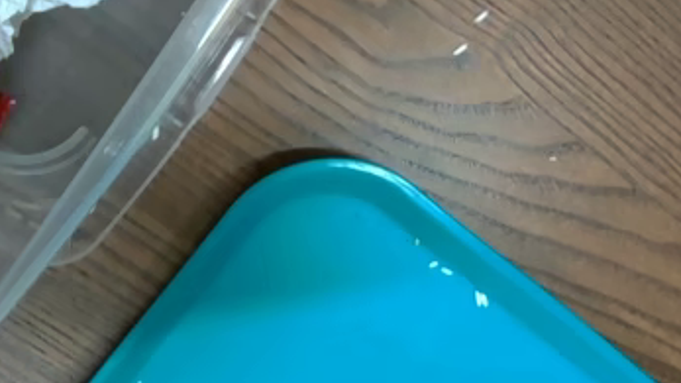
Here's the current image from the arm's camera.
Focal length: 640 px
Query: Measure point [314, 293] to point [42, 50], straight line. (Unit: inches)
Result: About 5.3in
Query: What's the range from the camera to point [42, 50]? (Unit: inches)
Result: About 8.7in
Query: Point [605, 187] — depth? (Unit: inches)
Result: About 10.6in
